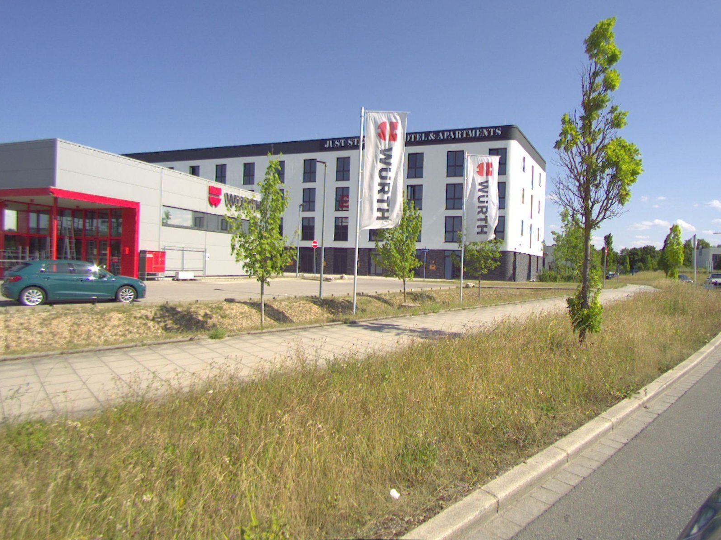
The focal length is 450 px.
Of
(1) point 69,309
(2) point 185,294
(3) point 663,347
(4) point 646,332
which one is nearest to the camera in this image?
(3) point 663,347

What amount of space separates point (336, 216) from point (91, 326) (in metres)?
37.0

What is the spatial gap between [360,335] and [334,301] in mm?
11688

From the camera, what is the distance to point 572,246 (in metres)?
46.0

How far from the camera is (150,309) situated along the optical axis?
14730 mm

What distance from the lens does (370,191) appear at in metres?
15.4

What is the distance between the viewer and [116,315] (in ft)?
45.3

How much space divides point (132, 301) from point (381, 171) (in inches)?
388

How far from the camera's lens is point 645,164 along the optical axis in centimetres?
728

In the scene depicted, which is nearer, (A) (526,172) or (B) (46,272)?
(B) (46,272)

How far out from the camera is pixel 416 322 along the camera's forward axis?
991cm

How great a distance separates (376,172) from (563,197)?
335 inches

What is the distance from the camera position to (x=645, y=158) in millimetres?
7328

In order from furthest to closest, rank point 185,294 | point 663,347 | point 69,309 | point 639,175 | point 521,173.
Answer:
point 521,173
point 185,294
point 69,309
point 639,175
point 663,347

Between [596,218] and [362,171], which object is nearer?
[596,218]

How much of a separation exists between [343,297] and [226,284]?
8.43 m

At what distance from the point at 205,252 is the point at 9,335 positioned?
779 inches

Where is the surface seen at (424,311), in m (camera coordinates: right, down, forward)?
(1.66, 1.03, 11.48)

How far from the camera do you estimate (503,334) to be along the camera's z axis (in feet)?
25.9

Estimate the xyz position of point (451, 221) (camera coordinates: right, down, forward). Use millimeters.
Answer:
(9161, -4659, 44538)

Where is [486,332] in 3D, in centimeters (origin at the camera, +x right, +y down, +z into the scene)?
(217, 104, 762)

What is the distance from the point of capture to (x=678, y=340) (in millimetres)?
7178

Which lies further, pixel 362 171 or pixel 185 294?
pixel 185 294
